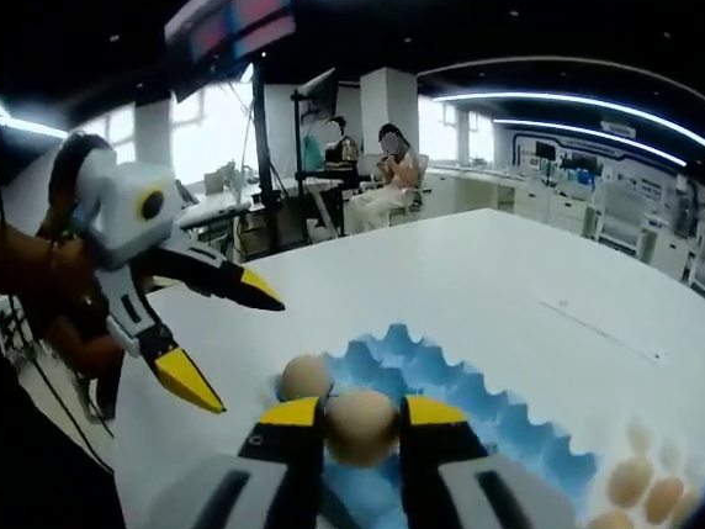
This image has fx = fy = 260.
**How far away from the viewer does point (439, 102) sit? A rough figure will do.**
Maybe 4.8 meters.

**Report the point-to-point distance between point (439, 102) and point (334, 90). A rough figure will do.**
That's roughly 4.7 meters.

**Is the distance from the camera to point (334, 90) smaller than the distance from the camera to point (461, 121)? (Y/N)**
Y

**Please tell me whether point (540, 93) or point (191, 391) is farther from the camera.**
That would be point (540, 93).

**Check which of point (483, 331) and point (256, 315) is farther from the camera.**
Looks like point (256, 315).

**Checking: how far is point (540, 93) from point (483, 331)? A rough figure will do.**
That's roughly 5.3 meters.

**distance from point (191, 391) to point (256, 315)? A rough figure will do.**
That's roughly 0.2 meters.

